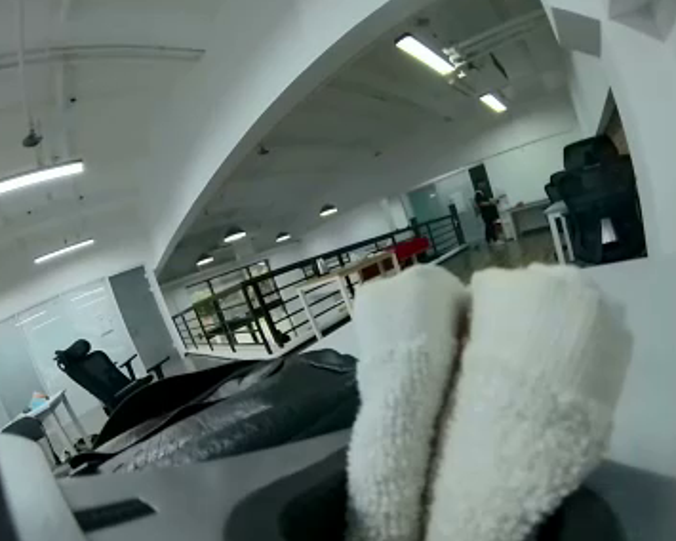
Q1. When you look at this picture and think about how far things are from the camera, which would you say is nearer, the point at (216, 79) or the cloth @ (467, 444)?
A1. The cloth @ (467, 444), by the look of it.

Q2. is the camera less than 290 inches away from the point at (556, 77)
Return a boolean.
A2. True

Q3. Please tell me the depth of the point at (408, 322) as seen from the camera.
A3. It's about 69 millimetres away.

